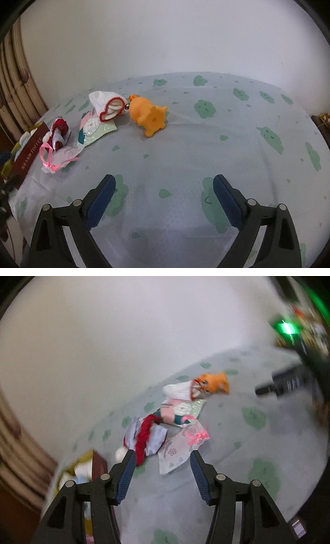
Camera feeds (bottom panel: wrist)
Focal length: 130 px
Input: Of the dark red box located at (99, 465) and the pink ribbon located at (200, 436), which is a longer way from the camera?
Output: The dark red box.
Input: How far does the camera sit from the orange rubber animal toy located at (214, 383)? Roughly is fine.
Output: 286mm.
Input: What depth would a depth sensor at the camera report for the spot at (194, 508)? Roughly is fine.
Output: 130mm.
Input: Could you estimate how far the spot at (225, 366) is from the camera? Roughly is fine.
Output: 408mm.
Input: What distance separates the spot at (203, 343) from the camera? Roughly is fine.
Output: 501mm.
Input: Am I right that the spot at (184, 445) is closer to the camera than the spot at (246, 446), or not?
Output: No.
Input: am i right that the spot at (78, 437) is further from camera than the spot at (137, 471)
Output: Yes.
